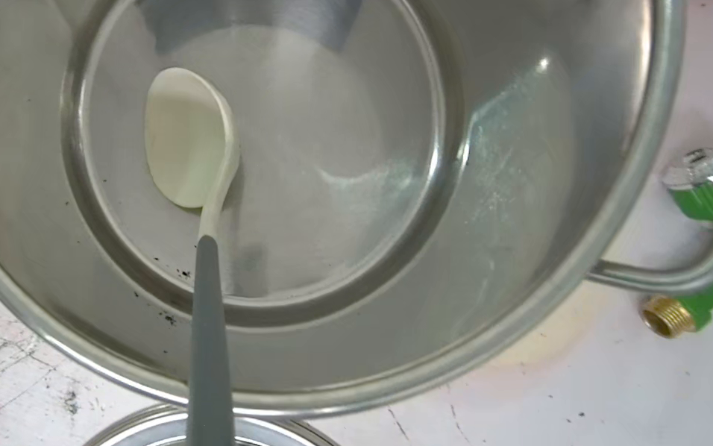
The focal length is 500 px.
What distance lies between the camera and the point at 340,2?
337 mm

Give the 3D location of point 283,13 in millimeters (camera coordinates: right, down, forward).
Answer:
(-50, -132, 331)

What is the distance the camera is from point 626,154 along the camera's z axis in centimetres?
18.6

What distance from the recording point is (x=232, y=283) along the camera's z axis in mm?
315

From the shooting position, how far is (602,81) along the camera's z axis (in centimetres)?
21.1

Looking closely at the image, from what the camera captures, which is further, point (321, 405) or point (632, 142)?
point (632, 142)

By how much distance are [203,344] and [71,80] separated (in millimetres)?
258

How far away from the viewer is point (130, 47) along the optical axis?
1.008ft

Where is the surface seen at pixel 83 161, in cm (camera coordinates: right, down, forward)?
(-17.9, -3.8, 29.6)

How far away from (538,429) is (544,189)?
0.594ft

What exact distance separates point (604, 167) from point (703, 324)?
201 mm

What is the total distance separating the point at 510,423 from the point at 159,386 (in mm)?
257

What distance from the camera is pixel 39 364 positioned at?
290mm

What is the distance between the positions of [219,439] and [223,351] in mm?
26

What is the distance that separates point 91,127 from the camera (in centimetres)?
29.9

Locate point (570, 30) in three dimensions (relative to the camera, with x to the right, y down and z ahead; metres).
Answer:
(0.080, -0.073, 0.232)

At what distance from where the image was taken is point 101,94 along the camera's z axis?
0.989 ft

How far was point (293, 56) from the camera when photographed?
33.2 centimetres

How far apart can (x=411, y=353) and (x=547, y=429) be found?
21.6 centimetres
